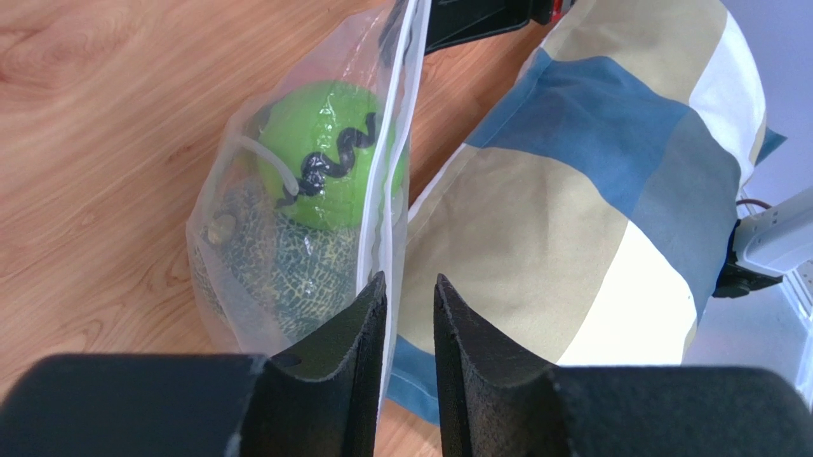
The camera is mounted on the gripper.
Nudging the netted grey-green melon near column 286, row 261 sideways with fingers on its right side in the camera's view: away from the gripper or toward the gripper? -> Away from the gripper.
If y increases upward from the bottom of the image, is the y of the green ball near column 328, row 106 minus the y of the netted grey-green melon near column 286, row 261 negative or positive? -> Positive.
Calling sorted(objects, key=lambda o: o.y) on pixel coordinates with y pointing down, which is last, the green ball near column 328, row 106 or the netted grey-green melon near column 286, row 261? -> The netted grey-green melon.
